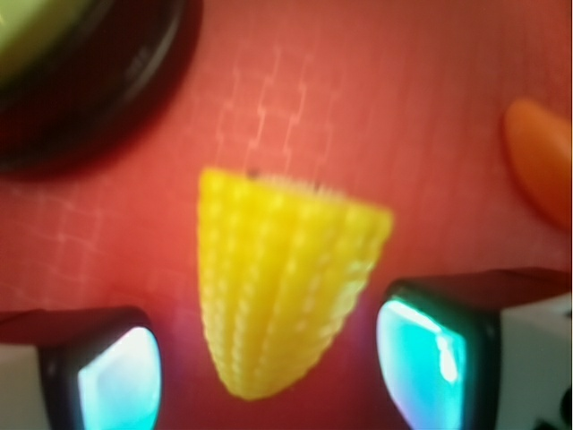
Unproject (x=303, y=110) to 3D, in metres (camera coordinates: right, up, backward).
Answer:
(0.008, 0.026, -0.071)

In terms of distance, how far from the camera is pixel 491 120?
0.227ft

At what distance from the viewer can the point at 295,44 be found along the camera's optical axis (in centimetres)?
7.2

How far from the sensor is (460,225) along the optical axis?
6.8cm

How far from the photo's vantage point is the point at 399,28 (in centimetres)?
7.1

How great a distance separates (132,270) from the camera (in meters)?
0.069

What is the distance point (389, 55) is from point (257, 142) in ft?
0.130

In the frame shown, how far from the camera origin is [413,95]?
0.230 ft

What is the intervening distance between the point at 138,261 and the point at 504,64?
0.344 feet

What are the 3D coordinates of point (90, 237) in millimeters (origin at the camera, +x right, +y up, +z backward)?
(-44, -5, -70)

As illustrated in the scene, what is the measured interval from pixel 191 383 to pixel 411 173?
2.83 inches

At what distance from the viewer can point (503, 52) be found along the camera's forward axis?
0.230ft

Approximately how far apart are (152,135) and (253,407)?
6.9 centimetres

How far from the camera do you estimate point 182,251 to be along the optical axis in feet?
0.227

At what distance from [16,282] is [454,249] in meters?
0.109

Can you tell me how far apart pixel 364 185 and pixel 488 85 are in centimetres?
4.2

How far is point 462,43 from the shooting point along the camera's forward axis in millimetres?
71

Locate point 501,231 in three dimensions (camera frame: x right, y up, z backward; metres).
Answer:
(0.055, -0.003, -0.068)
